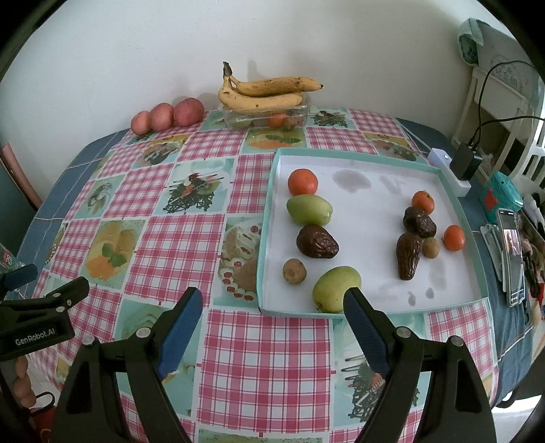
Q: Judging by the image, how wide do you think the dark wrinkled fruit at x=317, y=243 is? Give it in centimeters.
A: 4.4cm
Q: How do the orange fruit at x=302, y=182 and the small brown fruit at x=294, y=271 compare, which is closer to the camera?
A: the small brown fruit
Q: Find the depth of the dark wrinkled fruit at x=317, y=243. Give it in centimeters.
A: 20.7cm
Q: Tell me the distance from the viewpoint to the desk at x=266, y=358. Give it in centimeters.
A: 17.1cm
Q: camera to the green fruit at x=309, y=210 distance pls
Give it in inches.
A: 8.7in
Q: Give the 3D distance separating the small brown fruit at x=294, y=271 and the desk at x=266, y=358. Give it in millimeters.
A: 89mm
